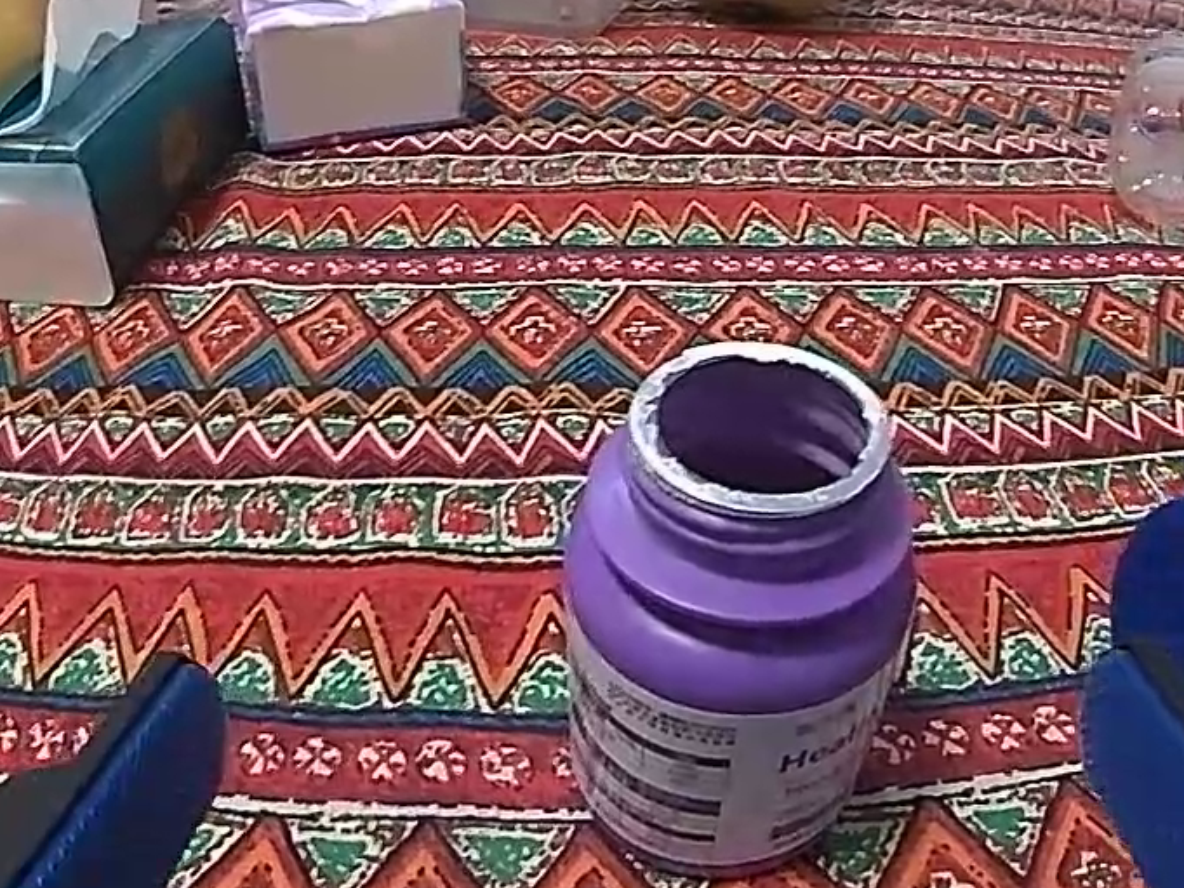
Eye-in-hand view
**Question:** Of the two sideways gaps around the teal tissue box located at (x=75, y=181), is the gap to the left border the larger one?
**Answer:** no

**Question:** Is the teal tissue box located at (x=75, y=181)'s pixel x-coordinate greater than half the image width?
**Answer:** no

